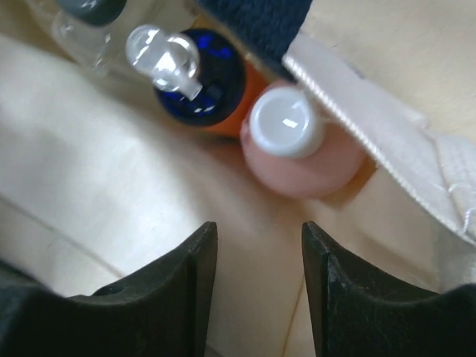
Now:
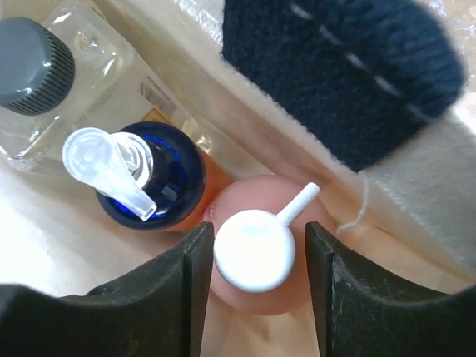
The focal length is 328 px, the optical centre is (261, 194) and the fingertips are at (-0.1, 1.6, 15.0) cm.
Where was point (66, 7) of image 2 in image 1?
out of view
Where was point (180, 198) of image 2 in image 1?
[223, 97]
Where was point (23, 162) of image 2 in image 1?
[98, 70]
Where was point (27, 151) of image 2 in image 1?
[99, 61]
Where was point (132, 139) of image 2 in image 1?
[181, 40]
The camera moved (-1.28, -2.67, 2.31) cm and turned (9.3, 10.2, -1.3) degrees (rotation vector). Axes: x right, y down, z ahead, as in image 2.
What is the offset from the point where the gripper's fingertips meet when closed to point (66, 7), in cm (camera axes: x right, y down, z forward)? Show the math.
In image 1: out of view, so can't triangulate
Depth ≈ 14.2 cm
Right of the camera ≈ -8.6 cm
Down from the camera ≈ -8.2 cm
Offset = (right, down, depth) - fingertips = (-8.6, -8.2, 14.2) - (-0.1, 1.6, 15.0) = (-8.5, -9.8, -0.8) cm
Between the fingers? no
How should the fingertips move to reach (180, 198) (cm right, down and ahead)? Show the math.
In image 1: (223, 97)
Lens distortion: small
With the camera's turn undone = (223, 97) rotated by (-9.3, -10.2, 1.3) degrees = (166, 149)
Disparity in y = 149 - 198 = -49 px
Pixels from centre = 149 - 194 = -45 px
Depth = (focal length × move down - pixels from centre × move ahead) / disparity = (328 × (-2.67) - (-45) × 2.31) / (-49) = (-875.76 - (-103.95)) / (-49) = -771.81 / (-49) = 15.8 cm
Right of the camera = (x - centre x) × depth / focal length = (180 - 261) × 15.8 / 328 = -3.9 cm
Down from the camera = (y - centre y) × depth / focal length = (198 - 194) × 15.8 / 328 = 0.2 cm
Offset = (right, down, depth) - fingertips = (-3.9, 0.2, 15.8) - (-0.1, 1.6, 15.0) = (-3.8, -1.4, 0.8) cm
Between the fingers? no
